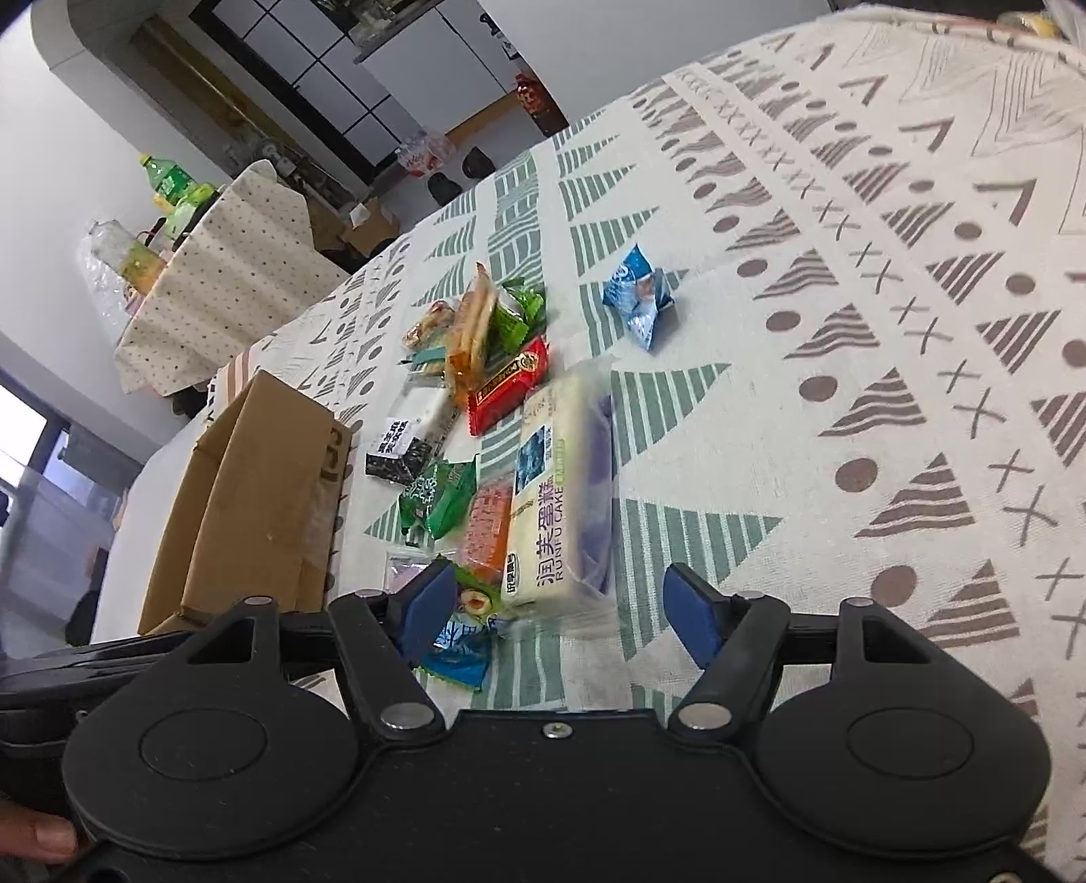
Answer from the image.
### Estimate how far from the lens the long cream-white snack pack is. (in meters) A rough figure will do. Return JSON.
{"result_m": 0.21}

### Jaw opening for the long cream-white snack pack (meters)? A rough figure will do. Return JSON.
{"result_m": 0.05}

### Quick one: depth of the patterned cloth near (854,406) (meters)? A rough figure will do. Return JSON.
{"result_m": 0.18}

